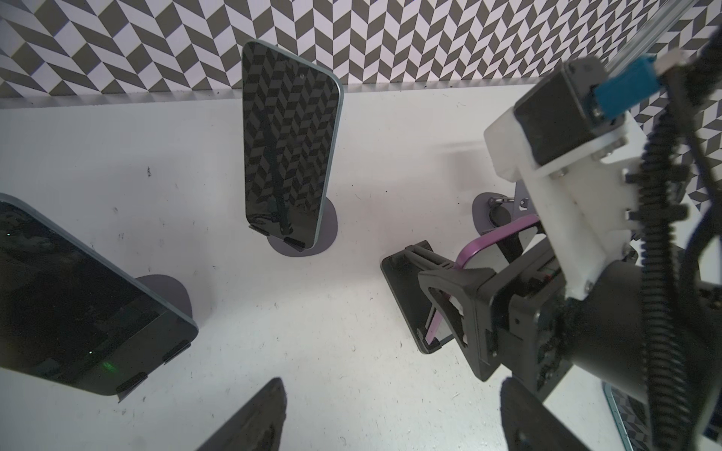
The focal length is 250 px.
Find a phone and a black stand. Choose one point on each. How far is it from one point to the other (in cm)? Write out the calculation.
Phone: pixel (291, 91), depth ≈ 17.5 cm
Black stand: pixel (329, 220), depth ≈ 31.7 cm
Gap across the image ≈ 7.1 cm
Depth gap = 31.7 − 17.5 = 14.2 cm
Straight-line distance = √(gap across the image² + depth gap²) = √(7.1² + 14.2²) = 15.9 cm
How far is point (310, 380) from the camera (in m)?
0.254
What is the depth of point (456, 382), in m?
0.285
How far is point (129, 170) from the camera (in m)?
0.287
